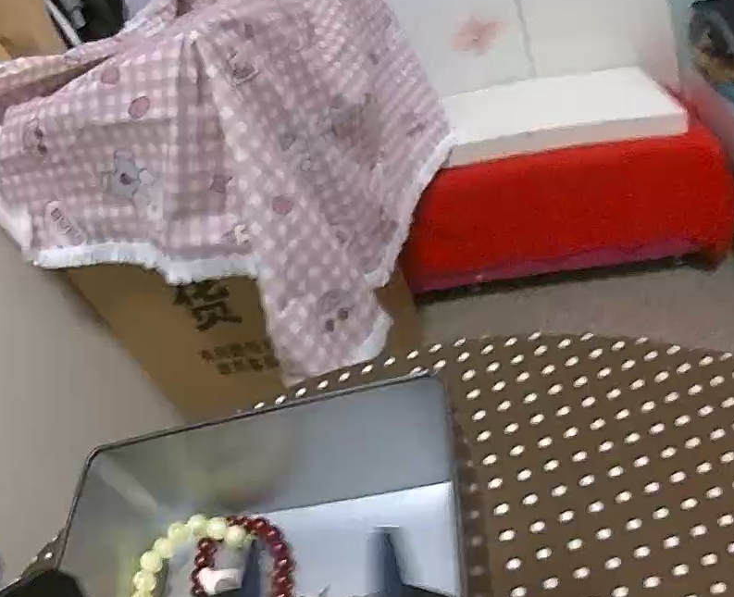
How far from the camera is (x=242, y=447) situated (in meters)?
0.203

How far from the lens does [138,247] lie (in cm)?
76.9

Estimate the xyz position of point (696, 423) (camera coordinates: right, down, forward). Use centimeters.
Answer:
(13.7, 4.4, 20.4)

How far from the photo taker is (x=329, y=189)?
2.569 ft

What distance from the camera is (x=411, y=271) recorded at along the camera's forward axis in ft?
4.219

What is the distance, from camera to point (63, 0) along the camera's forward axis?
97.3 centimetres

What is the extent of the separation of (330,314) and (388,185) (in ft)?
1.247

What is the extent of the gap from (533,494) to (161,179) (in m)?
0.617

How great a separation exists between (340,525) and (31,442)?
74.7 centimetres

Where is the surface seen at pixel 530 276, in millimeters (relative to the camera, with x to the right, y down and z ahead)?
(392, -63, 1344)

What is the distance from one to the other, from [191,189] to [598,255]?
0.894m

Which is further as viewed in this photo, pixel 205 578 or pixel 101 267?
pixel 101 267

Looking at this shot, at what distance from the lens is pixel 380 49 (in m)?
1.061

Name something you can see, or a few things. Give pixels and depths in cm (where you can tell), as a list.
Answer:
- silver metal tin (159, 464): 21.0 cm
- dark red bead bracelet (284, 565)
- pink checked cloth (215, 107): 63.9 cm
- red bench (566, 200): 112.8 cm
- pale green bead bracelet (155, 575)

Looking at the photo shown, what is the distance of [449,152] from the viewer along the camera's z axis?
115.3 cm

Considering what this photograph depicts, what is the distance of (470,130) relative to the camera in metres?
1.174

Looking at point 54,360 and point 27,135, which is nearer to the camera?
point 27,135
